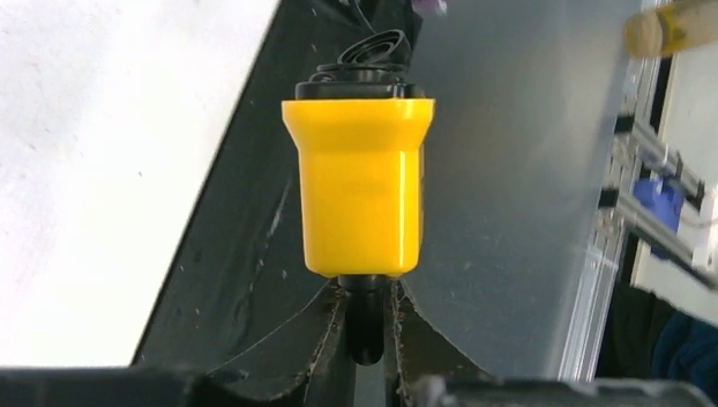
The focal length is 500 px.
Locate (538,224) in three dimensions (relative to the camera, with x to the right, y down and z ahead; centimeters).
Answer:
(22.8, 2.7, 62.1)

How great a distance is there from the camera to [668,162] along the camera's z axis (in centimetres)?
75.2

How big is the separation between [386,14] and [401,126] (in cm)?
44.0

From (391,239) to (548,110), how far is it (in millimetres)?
611

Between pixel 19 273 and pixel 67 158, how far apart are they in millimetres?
79

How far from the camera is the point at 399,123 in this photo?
0.08 m

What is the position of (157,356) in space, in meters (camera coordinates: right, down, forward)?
(-0.146, 0.112, 0.367)

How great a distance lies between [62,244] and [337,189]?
0.32 meters

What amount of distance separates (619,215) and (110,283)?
64.4cm

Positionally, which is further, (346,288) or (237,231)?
(237,231)

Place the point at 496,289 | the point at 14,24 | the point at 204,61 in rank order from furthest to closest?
the point at 496,289
the point at 204,61
the point at 14,24

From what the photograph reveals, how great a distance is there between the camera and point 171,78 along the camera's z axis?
0.38 m

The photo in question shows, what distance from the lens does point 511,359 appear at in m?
0.59

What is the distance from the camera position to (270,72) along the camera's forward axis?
0.42 metres

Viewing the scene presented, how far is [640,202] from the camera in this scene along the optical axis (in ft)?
2.43

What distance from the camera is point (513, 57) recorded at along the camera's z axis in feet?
1.97

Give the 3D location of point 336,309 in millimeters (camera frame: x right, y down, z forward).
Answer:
(-5, 23, 109)

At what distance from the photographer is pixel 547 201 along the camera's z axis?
2.073 feet

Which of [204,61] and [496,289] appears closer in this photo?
[204,61]

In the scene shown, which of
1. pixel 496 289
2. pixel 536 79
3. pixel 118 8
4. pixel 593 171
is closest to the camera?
pixel 118 8

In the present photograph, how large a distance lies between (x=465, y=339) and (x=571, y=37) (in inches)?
16.93

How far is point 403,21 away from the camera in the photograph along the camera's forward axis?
50.1 cm

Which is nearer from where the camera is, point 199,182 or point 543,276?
point 199,182
